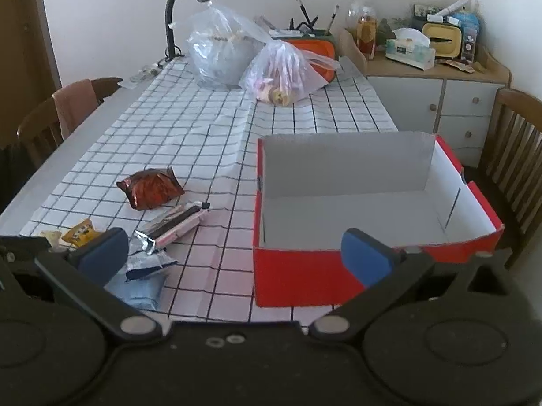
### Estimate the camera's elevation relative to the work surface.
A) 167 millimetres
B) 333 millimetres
B

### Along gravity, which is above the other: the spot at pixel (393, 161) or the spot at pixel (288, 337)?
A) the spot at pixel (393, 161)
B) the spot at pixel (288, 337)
B

